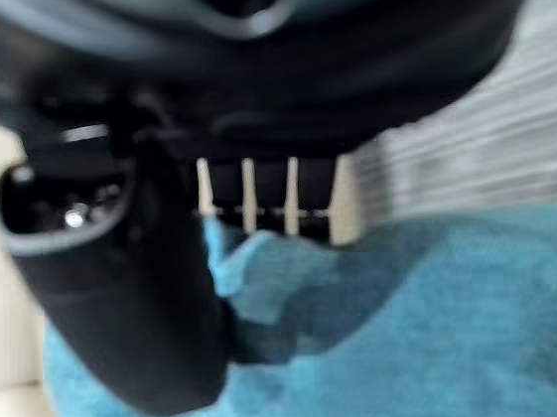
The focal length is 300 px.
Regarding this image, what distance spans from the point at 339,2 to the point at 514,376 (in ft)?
0.381

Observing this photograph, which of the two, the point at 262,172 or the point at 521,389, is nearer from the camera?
the point at 521,389

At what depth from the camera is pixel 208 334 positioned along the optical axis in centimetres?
7.6

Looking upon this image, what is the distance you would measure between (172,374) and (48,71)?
0.067m

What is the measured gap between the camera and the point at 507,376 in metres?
0.095

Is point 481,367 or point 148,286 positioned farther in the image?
point 481,367

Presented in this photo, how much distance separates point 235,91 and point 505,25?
0.043m

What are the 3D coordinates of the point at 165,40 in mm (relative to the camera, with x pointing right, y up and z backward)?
(-16, 23, -41)

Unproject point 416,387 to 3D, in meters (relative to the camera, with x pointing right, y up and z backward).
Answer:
(0.046, -0.059, -0.100)

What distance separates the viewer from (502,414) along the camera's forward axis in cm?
9.2

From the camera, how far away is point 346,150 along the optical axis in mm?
77

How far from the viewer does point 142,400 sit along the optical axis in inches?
2.86

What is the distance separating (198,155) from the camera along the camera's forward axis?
6.7 centimetres

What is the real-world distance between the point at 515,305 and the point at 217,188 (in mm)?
117

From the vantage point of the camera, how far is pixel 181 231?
65 mm

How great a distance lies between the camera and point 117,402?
0.336 ft

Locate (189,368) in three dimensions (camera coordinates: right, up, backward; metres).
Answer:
(-0.022, -0.039, -0.072)

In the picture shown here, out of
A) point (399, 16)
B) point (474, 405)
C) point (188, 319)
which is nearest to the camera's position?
point (399, 16)

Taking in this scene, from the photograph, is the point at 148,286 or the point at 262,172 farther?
the point at 262,172

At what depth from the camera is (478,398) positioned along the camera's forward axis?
0.096 metres

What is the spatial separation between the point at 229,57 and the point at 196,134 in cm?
2.1

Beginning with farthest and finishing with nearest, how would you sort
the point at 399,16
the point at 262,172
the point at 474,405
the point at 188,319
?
the point at 262,172
the point at 474,405
the point at 188,319
the point at 399,16

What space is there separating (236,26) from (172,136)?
0.086 ft
